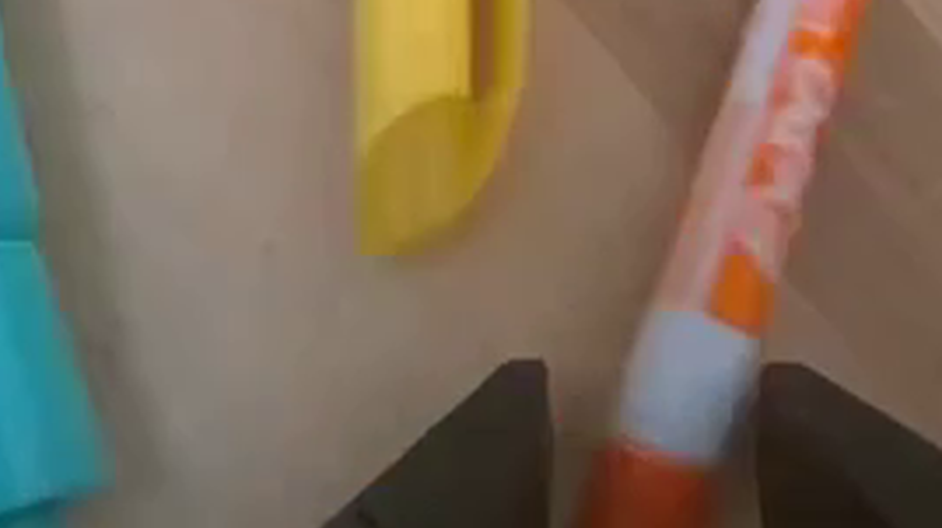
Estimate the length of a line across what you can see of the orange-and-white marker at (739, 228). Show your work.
Physical size ≈ 1.1 cm
Edge pixels: (683, 211), (790, 244)
Size in the image = √((790 − 683)² + (244 − 211)²) = 112 px
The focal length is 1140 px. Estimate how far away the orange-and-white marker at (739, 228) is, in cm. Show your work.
Depth = focal length × physical size ÷ size in the image = 1140 × 1.1 ÷ 112 = 11.2 cm
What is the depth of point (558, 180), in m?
0.113
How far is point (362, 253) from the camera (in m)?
0.111
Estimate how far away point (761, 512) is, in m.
0.102
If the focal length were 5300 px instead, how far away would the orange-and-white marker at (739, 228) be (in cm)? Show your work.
Depth = focal length × physical size ÷ size in the image = 5300 × 1.1 ÷ 112 = 52.1 cm
